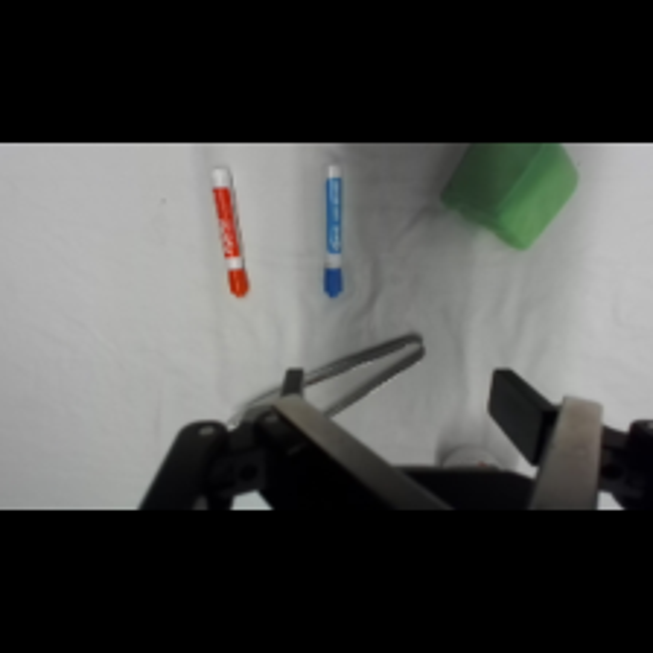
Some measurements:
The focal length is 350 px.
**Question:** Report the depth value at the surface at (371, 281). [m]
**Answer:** 0.374 meters

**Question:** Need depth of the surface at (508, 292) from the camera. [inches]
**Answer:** 14.5 inches

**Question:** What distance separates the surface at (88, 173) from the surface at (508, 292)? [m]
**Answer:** 0.450 meters

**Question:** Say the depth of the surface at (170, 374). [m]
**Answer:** 0.424 meters

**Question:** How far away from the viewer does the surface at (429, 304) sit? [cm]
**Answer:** 37.8 centimeters

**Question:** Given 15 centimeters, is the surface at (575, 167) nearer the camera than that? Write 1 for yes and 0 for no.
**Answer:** 0

